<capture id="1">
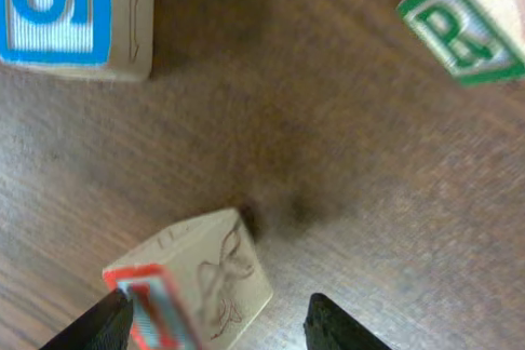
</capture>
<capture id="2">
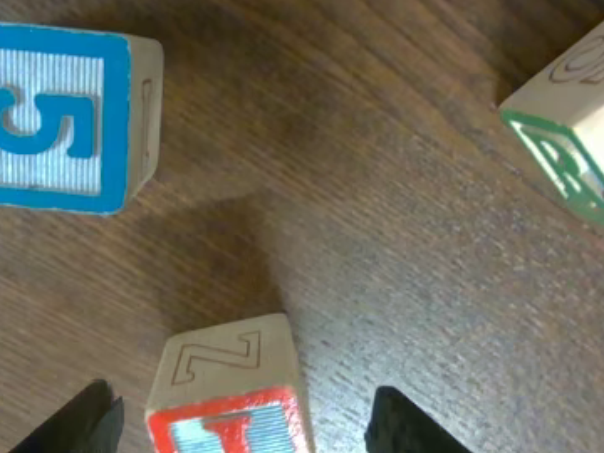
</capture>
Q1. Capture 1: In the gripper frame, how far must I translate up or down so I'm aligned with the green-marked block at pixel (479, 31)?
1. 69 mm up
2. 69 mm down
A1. 1.

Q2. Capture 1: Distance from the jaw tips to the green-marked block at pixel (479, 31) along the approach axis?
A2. 12 mm

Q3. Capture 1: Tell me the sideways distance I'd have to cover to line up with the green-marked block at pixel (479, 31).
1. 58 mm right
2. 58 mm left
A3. 1.

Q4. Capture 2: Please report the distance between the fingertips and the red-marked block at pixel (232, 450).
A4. 16 mm

